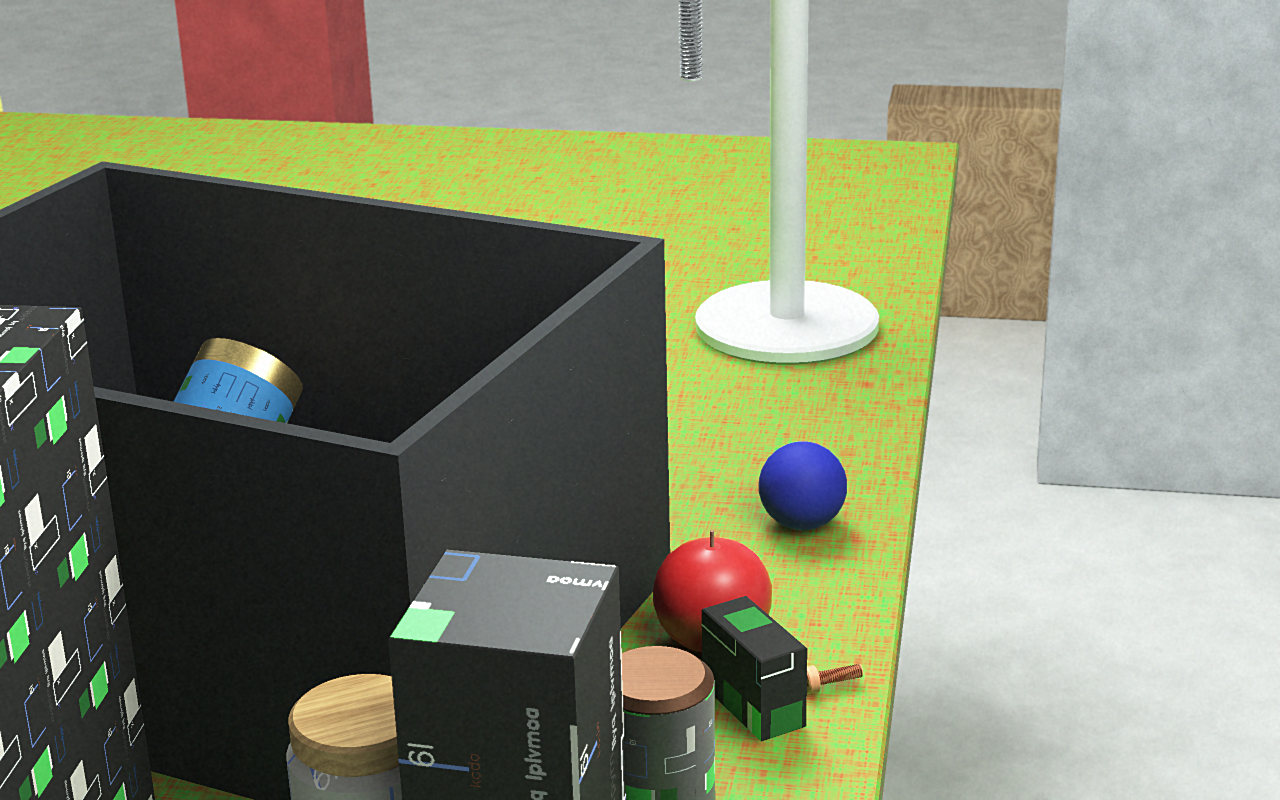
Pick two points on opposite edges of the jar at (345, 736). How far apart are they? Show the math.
True size ≈ 4.5 cm
Edge pixels: (290, 736), (396, 736)
Size in the image = 396 - 290 = 106 px
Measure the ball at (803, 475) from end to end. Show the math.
True size ≈ 5.6 cm
Edge pixels: (803, 441), (803, 529)
Size in the image = 529 - 441 = 88 px
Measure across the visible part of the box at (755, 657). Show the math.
True size ≈ 7.9 cm
Edge pixels: (736, 599), (781, 734)
Size in the image = √((781 - 736)² + (734 - 599)²) = 142 px
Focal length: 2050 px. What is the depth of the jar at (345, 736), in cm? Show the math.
Distance from the camera = focal length × true size / size in the image = 2050 × 4.5 / 106 = 87.0 cm
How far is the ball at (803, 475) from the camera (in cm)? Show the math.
Distance from the camera = focal length × true size / size in the image = 2050 × 5.6 / 88 = 130.5 cm
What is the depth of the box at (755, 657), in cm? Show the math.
Distance from the camera = focal length × true size / size in the image = 2050 × 7.9 / 142 = 114.0 cm
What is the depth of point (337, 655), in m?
1.001
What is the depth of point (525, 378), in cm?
104.3
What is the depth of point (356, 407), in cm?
131.4
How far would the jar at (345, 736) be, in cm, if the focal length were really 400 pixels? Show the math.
Distance from the camera = focal length × true size / size in the image = 400 × 4.5 / 106 = 17.0 cm
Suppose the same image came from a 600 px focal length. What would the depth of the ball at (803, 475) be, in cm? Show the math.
Distance from the camera = focal length × true size / size in the image = 600 × 5.6 / 88 = 38.2 cm
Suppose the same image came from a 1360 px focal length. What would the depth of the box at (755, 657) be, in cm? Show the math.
Distance from the camera = focal length × true size / size in the image = 1360 × 7.9 / 142 = 75.7 cm
